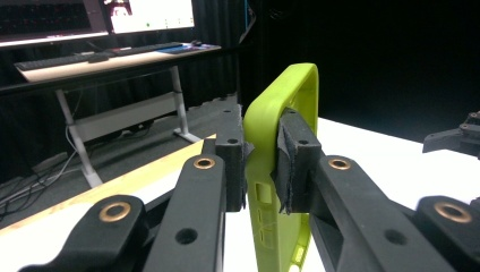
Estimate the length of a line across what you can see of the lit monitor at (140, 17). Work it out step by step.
Actual size ~ 57.2 cm
Opposite edges: (106, 17), (193, 17)
Size in pixels = 193 - 106 = 87 px
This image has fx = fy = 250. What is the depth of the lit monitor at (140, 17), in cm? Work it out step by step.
Depth = focal length * actual size / size in pixels = 250 * 57.2 / 87 = 164.4 cm
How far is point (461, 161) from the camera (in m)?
0.458
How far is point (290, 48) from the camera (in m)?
1.418
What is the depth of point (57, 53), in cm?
145.7
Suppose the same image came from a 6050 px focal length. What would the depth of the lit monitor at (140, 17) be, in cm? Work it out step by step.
Depth = focal length * actual size / size in pixels = 6050 * 57.2 / 87 = 3977.7 cm
